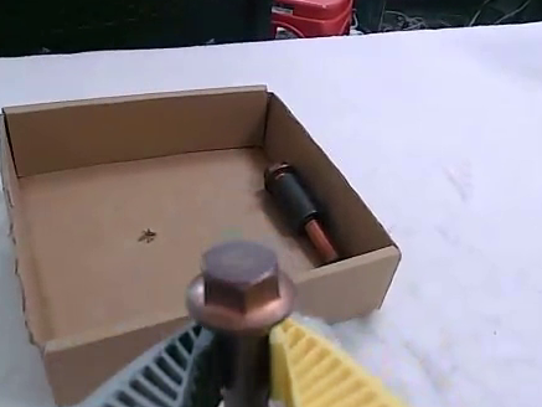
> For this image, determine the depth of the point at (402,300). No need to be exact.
28 cm
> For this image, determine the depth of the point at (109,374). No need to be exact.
22 cm
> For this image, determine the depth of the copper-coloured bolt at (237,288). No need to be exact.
11 cm
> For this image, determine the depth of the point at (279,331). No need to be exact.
11 cm
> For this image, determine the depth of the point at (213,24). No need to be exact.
84 cm
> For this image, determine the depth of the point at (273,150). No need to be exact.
35 cm
